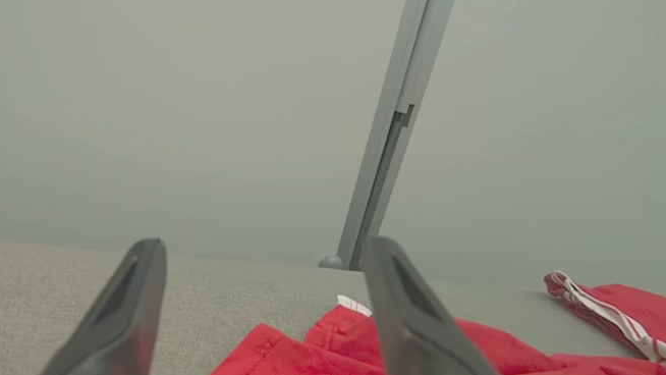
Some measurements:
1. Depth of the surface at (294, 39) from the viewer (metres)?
0.676 metres
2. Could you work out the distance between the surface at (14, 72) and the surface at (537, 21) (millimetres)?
719 millimetres
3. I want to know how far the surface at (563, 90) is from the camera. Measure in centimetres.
82.2 centimetres
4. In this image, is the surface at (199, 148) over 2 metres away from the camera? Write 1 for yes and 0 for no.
0
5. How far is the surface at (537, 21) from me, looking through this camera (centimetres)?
76.8 centimetres
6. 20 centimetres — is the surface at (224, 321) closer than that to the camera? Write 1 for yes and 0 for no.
0
